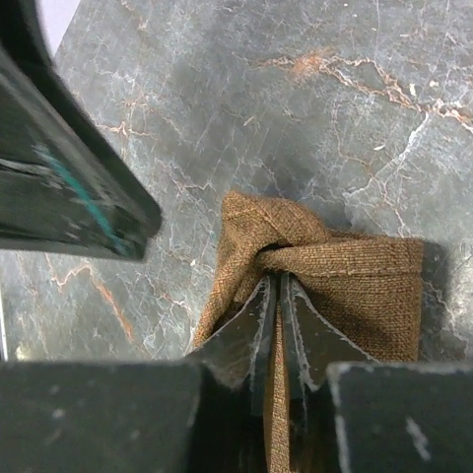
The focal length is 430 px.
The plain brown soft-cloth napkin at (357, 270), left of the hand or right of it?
Right.
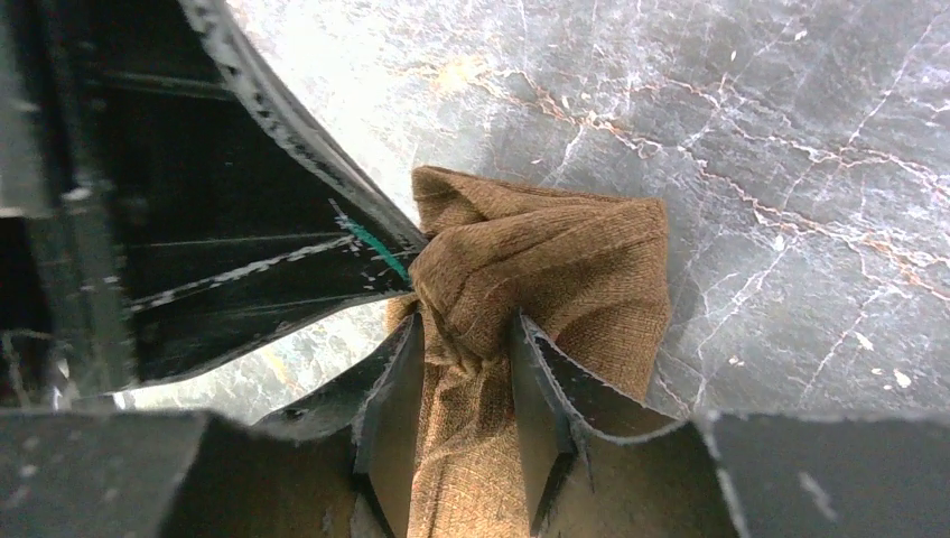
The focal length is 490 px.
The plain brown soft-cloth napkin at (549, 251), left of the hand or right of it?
Right.
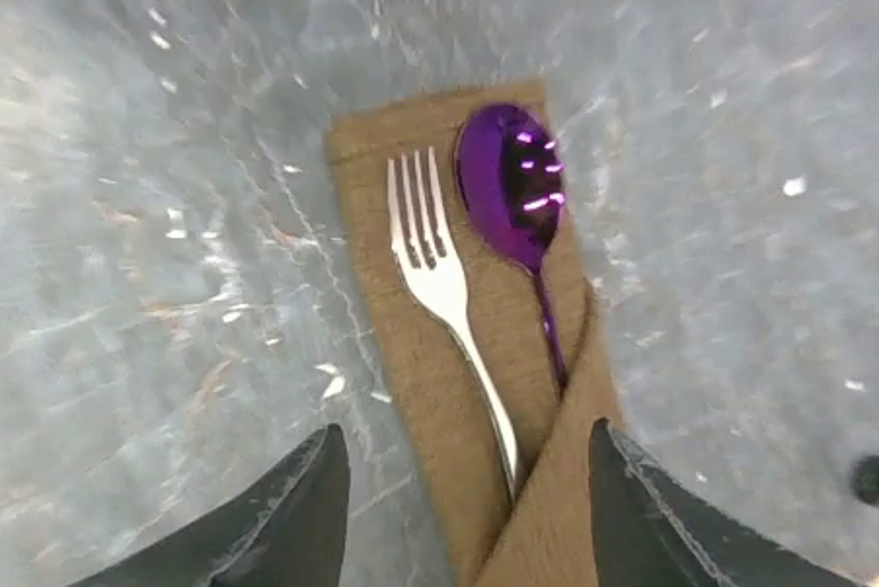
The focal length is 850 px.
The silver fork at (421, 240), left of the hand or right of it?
Left.
